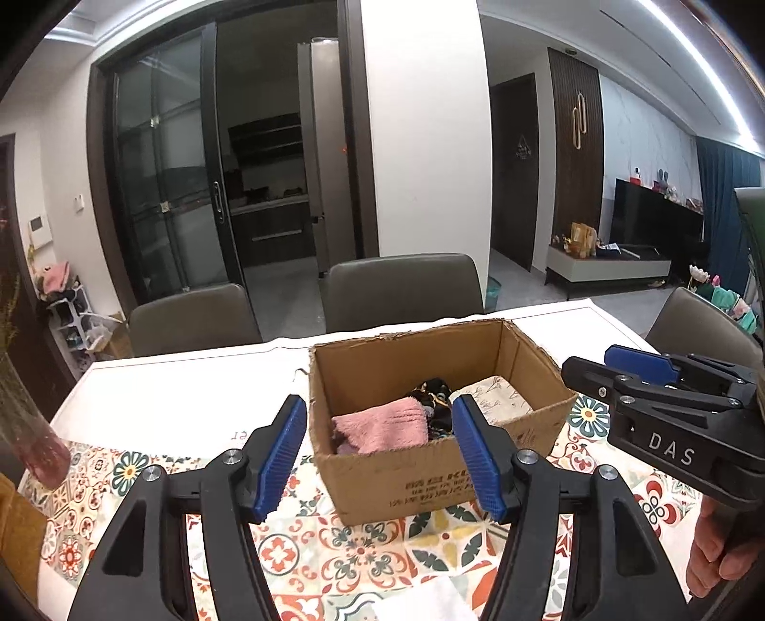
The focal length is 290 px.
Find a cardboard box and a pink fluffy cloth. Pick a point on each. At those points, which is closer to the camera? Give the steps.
Cardboard box: at (359, 374), depth ≈ 33.4 cm
Pink fluffy cloth: at (397, 423), depth ≈ 27.0 cm
Compare the depths: 27.0 < 33.4
Closer: pink fluffy cloth
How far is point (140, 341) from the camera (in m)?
0.575
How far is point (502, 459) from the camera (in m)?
0.076
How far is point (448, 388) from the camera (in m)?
0.355
